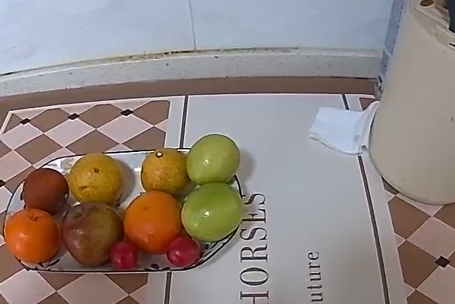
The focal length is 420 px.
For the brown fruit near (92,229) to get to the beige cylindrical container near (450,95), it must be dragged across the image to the right.
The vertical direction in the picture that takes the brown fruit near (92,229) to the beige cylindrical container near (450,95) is up.
